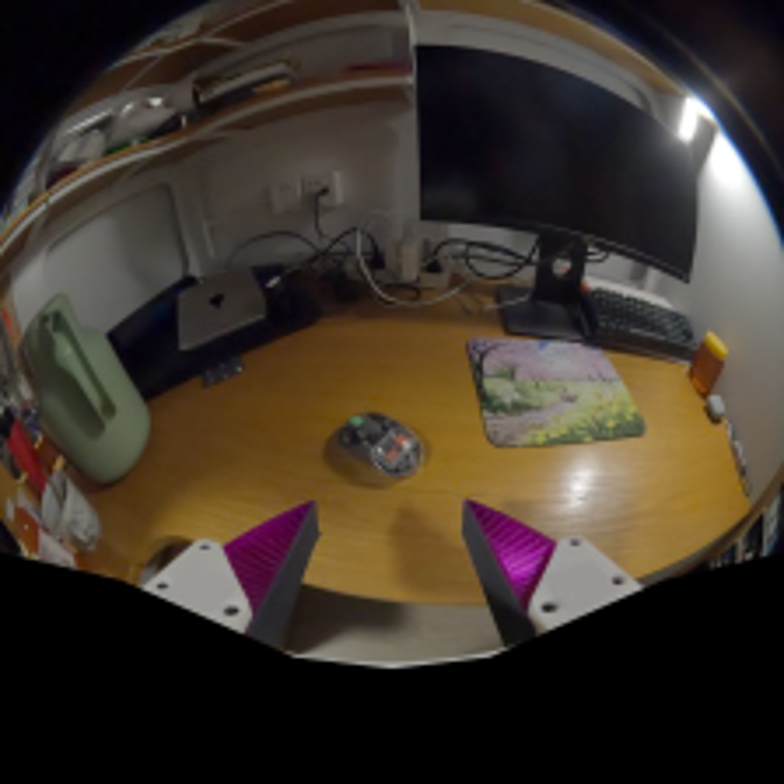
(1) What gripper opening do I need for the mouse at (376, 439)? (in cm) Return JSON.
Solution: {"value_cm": 5.3}
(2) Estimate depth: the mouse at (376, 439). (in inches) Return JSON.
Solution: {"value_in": 12.5}
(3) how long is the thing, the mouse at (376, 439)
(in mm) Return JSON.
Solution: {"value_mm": 88}
